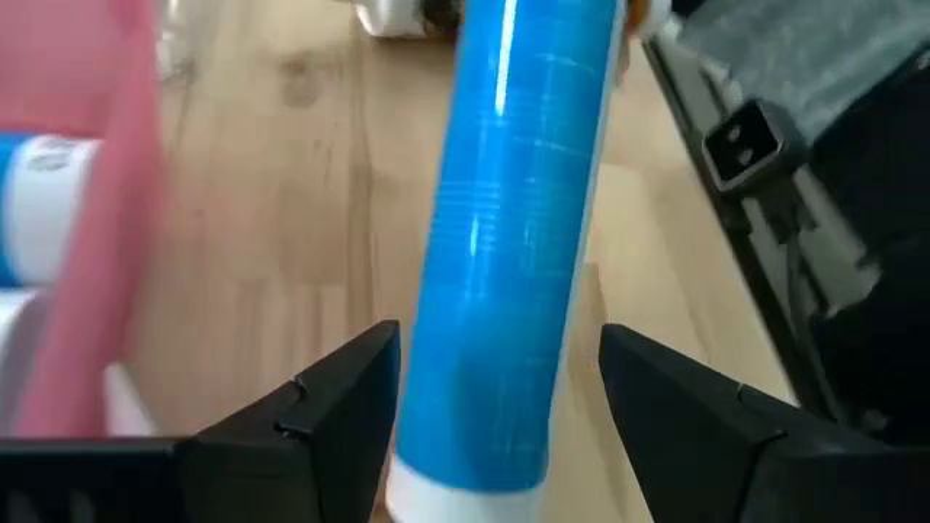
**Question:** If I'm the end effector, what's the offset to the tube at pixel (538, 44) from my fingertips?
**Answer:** 0.4 centimetres right, then 6.5 centimetres up, then 1.0 centimetres forward

